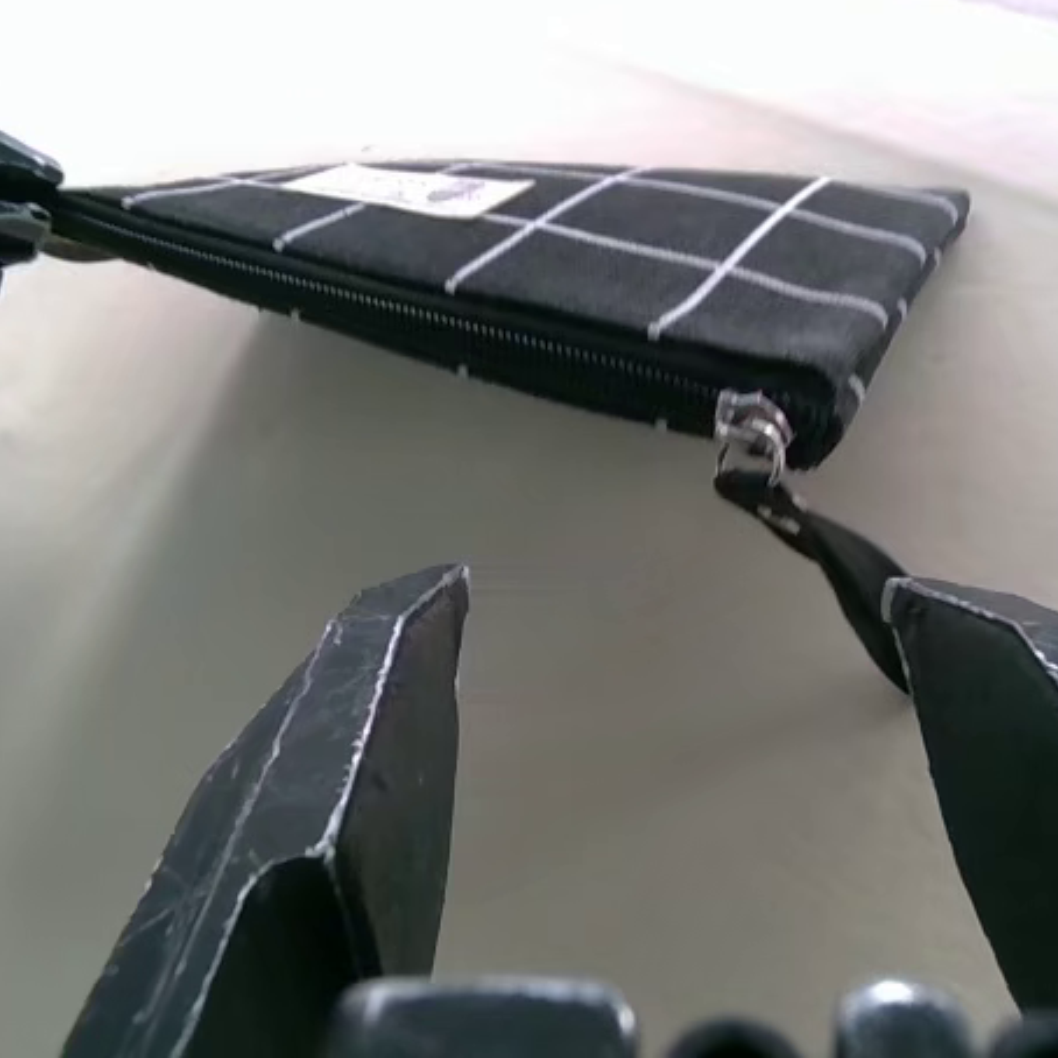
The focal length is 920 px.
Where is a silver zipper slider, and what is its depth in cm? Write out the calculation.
Position in the image: (753, 434)
Opposite edges: (748, 469), (757, 393)
Apparent size = √((757 − 748)² + (469 − 393)²) = 77 px
True size ≈ 1.0 cm
Depth = focal length × true size / apparent size = 920 × 1.0 / 77 = 11.9 cm
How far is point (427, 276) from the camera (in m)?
0.152
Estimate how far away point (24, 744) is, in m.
0.220
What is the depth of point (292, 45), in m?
0.352
